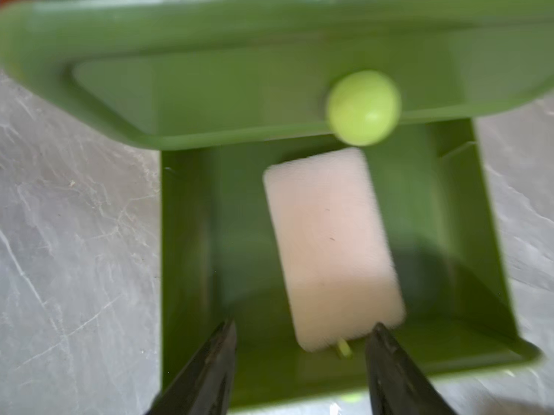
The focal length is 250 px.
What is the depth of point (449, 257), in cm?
18.9
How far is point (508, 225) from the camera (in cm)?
20.5
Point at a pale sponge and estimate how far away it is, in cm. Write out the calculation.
Location: (331, 245)
Edges: (280, 261), (385, 236)
Span in the image = sqrt((385 - 280)^2 + (261 - 236)^2) = 108 px
Actual span: about 7.2 cm
Distance from the camera = focal length * actual span / span in the image = 250 * 7.2 / 108 = 16.7 cm
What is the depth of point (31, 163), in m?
0.19
